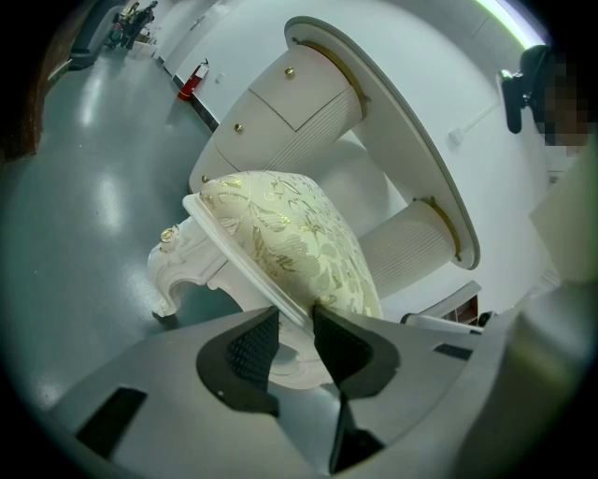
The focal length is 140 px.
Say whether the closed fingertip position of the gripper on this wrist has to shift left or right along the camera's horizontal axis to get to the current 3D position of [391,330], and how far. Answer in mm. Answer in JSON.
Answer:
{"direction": "right", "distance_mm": 43}

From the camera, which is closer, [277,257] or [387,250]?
[277,257]

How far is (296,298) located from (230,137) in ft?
1.69

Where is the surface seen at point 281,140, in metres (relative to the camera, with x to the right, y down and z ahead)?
(-0.054, -0.308, 0.395)

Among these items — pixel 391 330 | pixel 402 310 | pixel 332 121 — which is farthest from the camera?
pixel 402 310

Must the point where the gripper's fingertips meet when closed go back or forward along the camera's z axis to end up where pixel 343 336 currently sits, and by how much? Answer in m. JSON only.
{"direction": "back", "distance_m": 0.035}

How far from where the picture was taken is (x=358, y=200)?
2.680 ft

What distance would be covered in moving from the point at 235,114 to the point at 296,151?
9.42 inches

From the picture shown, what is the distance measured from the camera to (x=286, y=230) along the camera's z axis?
0.409ft

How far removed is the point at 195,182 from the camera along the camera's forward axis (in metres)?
0.49

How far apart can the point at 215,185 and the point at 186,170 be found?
0.79 m

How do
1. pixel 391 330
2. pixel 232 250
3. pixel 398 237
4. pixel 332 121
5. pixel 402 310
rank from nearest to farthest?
1. pixel 391 330
2. pixel 232 250
3. pixel 332 121
4. pixel 398 237
5. pixel 402 310

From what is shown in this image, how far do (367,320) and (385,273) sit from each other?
48.8 cm

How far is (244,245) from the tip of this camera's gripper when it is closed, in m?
0.07

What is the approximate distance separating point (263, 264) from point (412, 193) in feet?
2.29

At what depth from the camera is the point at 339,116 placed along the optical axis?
1.198 ft

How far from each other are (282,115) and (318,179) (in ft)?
1.78

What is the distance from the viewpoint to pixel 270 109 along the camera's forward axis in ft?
1.07

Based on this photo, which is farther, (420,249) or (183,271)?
(420,249)

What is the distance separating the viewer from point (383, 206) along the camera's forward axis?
77.8 cm

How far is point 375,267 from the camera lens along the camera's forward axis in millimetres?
490

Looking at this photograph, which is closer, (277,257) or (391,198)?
(277,257)

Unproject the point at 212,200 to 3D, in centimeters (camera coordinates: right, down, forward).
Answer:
(-7.6, -3.3, 11.1)

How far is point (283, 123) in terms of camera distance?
35.5 centimetres

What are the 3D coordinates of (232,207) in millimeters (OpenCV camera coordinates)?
(-57, -26, 112)

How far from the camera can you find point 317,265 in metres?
0.13

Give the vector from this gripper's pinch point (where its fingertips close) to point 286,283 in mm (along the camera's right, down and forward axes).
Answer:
(-19, -14, 7)
